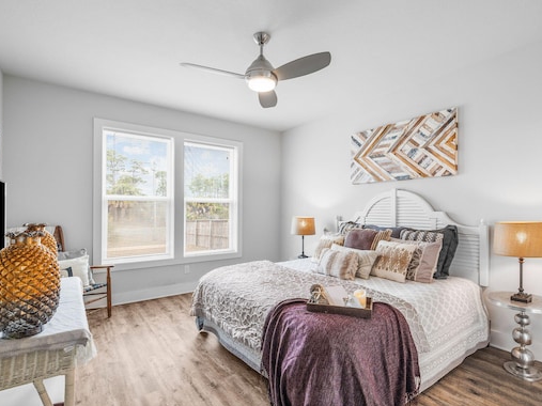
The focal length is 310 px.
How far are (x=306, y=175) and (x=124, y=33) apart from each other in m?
3.07

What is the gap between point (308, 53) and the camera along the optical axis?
2832 millimetres

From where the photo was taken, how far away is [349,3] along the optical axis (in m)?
2.15

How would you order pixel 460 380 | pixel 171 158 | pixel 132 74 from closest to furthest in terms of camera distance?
pixel 460 380 → pixel 132 74 → pixel 171 158

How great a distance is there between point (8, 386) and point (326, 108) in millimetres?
4091

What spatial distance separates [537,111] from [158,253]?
4590 mm

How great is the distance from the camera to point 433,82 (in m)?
3.26

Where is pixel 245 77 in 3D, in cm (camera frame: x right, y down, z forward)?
(-19, -96, 246)

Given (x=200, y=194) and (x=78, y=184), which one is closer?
(x=78, y=184)

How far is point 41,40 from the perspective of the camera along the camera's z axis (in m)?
2.81

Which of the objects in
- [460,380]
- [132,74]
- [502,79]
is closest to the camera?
[460,380]

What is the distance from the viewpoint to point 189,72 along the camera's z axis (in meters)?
3.29

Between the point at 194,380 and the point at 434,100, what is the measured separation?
344 centimetres

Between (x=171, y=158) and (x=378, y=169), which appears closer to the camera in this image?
(x=378, y=169)

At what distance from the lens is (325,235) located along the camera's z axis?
380 cm

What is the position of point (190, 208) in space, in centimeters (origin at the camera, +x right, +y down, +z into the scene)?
(-117, 9, 479)

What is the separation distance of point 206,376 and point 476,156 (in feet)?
10.1

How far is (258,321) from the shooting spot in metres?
2.11

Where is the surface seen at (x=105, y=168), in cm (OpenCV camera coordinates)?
(-207, -43, 416)

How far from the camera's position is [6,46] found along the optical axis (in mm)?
2953

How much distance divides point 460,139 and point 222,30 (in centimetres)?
243

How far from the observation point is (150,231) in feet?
14.7
